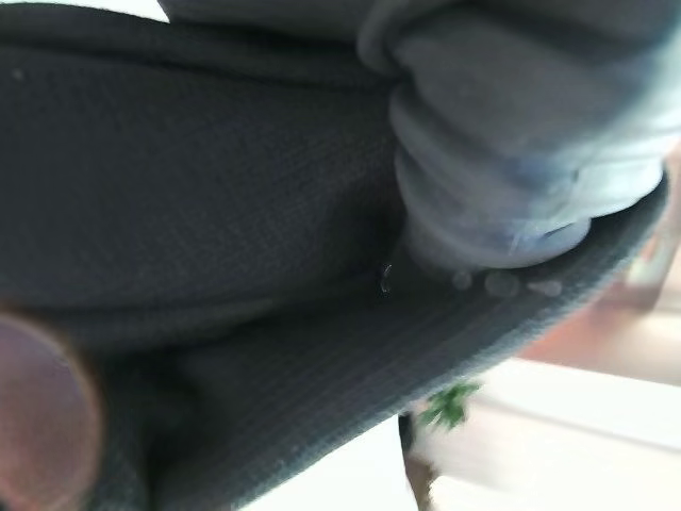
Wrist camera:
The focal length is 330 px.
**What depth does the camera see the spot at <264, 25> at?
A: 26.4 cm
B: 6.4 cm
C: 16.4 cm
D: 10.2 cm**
B: 6.4 cm

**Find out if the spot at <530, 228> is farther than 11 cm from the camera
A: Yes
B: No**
B: No

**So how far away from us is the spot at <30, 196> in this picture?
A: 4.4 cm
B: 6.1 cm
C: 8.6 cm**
B: 6.1 cm

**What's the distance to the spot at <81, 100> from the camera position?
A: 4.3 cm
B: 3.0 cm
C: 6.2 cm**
C: 6.2 cm

